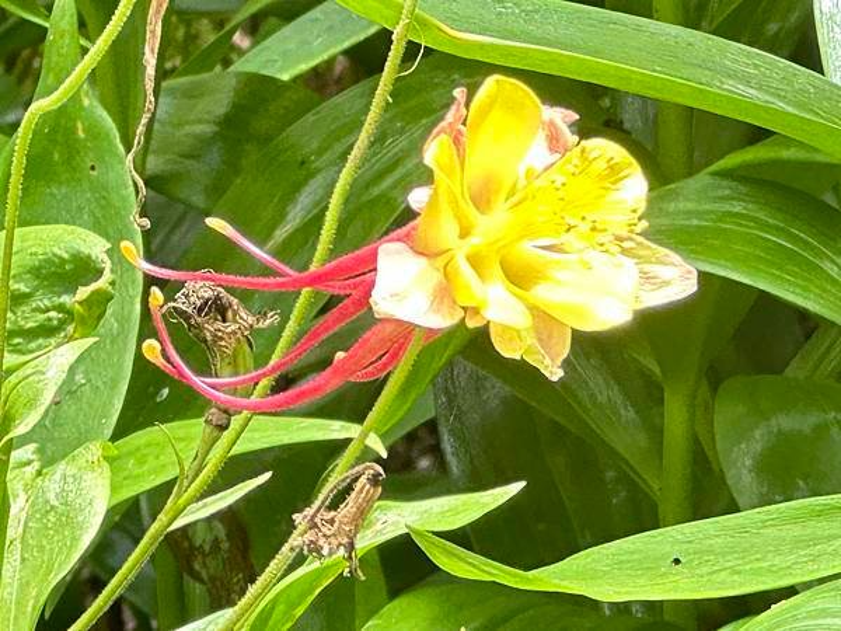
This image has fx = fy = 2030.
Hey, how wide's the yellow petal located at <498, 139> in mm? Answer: The yellow petal located at <498, 139> has a width of 9 millimetres.
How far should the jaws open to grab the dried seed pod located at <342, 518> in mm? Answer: The dried seed pod located at <342, 518> has a width of 7 millimetres.
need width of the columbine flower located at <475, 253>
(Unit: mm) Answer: Edge to edge, the columbine flower located at <475, 253> spans 38 millimetres.
